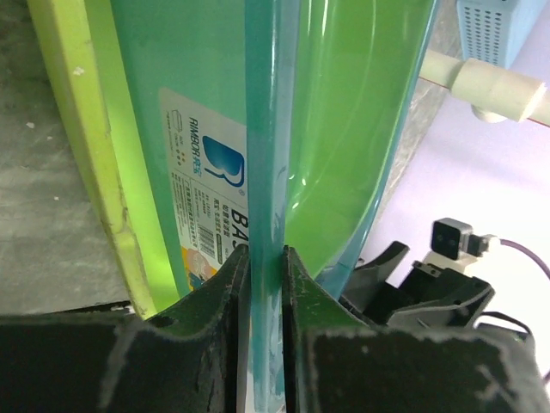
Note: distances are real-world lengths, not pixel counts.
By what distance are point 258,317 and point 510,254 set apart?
31.20 inches

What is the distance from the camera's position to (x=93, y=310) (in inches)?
10.61

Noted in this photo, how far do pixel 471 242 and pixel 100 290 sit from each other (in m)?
0.38

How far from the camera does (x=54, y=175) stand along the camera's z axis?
0.20m

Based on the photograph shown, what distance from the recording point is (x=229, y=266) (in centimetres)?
11.5

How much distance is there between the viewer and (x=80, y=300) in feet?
0.84

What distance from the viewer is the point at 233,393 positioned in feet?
0.28

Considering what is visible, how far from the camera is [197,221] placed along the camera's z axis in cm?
16.8

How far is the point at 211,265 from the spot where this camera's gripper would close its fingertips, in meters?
0.04

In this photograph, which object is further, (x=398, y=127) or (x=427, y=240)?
(x=427, y=240)

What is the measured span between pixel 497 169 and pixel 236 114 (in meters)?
0.81

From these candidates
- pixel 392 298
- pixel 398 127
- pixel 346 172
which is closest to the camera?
pixel 398 127

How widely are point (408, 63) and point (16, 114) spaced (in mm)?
254

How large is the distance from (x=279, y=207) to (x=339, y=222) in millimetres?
261

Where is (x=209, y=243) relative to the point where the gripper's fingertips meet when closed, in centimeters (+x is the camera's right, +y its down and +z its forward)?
(-2.8, -0.1, 2.0)

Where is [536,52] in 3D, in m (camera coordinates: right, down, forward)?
(0.548, -0.321, 0.756)

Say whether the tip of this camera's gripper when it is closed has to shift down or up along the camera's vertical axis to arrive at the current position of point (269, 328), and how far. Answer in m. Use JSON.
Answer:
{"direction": "down", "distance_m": 0.027}

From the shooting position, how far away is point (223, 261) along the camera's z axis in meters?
0.17

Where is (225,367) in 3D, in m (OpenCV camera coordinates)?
(-0.010, 0.033, 0.075)

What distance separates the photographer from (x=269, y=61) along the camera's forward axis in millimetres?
92

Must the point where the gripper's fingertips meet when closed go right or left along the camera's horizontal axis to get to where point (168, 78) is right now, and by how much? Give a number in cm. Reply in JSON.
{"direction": "left", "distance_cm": 3.8}

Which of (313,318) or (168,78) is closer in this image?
(313,318)

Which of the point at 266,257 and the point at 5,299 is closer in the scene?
the point at 266,257

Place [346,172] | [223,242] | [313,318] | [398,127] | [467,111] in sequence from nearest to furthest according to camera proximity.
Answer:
[313,318]
[223,242]
[398,127]
[346,172]
[467,111]

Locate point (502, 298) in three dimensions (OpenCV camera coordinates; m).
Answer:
(0.472, 0.190, 0.750)

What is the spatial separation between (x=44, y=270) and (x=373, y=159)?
0.27 metres

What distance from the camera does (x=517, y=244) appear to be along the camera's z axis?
73.4 cm
